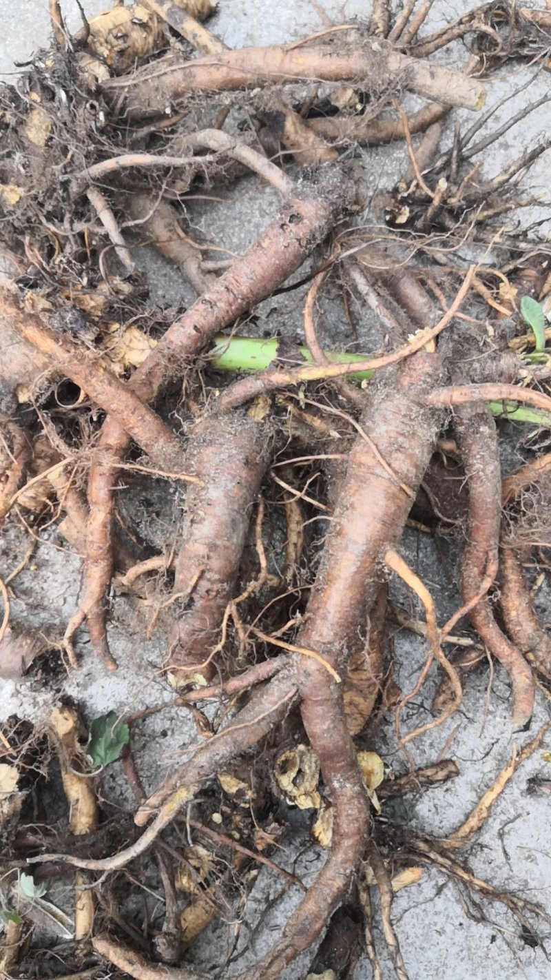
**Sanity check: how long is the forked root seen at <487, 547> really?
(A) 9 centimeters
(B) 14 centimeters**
B

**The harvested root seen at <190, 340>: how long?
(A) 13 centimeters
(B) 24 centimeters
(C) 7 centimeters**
B

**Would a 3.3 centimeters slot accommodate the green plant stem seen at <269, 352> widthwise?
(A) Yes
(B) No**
A

